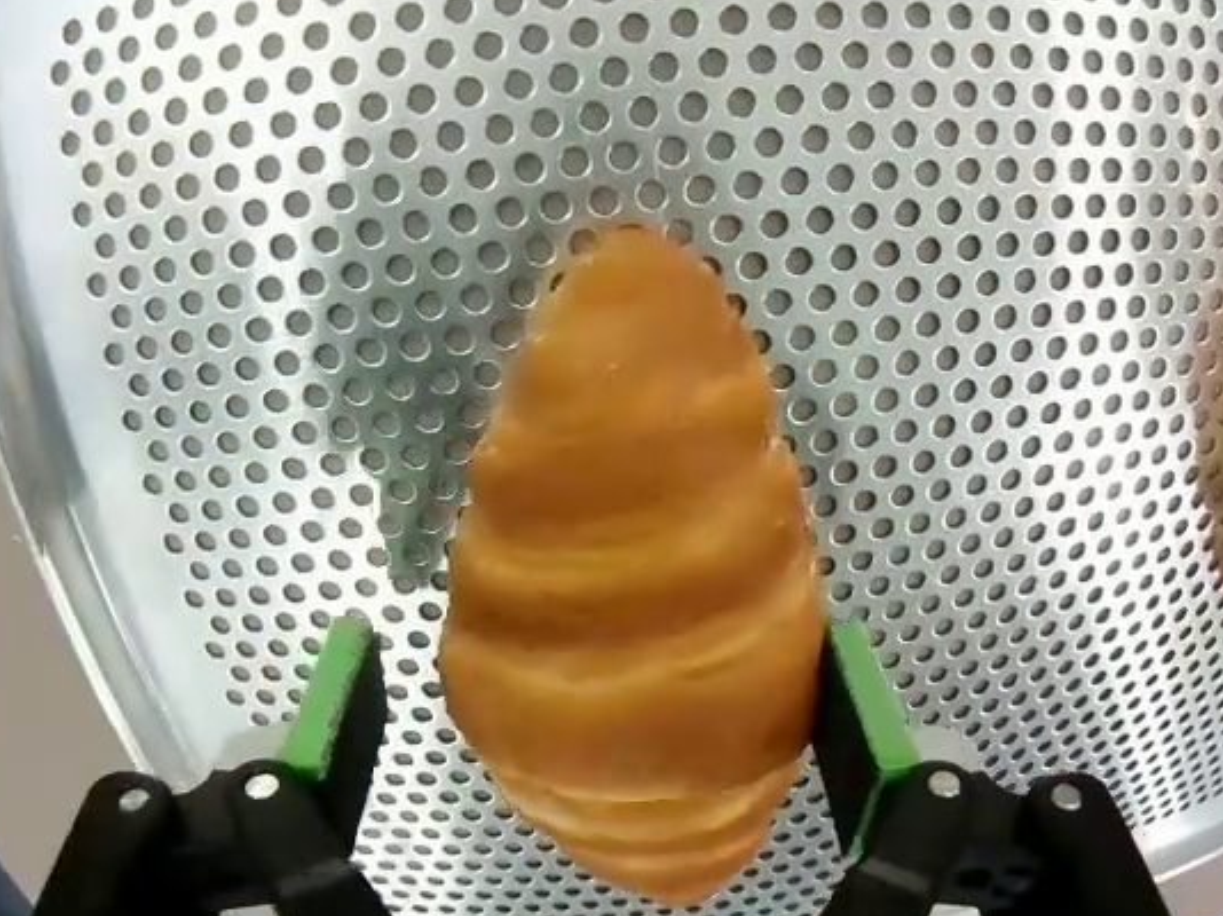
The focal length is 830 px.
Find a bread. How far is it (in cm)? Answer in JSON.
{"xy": [630, 642], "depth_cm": 12.0}
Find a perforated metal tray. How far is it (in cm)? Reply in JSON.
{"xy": [275, 120], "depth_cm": 12.9}
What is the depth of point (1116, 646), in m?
0.18
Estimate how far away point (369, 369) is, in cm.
14.7
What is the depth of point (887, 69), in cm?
12.8
